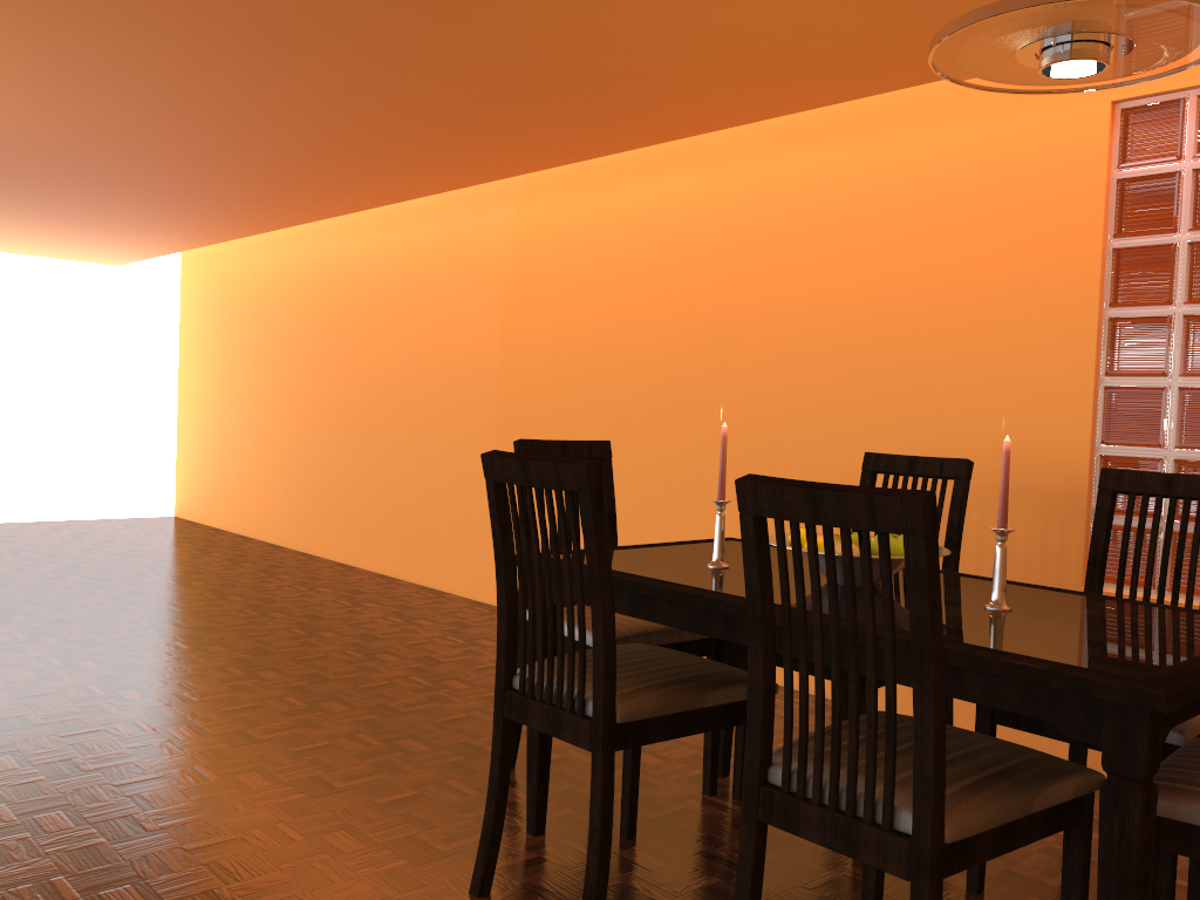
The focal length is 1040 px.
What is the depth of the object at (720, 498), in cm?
206.7
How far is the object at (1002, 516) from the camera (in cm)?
172.4
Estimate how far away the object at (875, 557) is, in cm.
193.4
